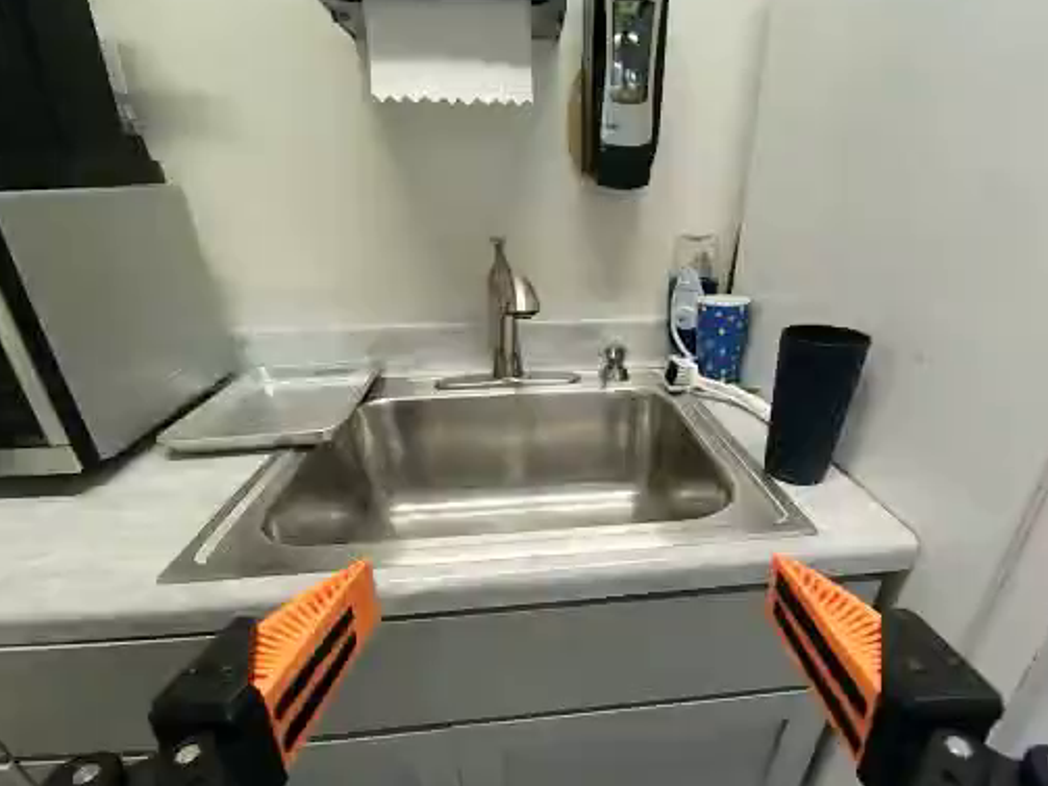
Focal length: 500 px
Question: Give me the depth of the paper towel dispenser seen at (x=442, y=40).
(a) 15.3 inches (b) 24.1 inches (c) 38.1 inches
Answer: b

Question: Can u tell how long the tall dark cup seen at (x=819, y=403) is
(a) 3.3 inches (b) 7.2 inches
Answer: b

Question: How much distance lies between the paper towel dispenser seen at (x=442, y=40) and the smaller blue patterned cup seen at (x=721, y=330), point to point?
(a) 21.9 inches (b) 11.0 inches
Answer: a

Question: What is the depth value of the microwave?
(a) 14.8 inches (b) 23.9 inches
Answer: b

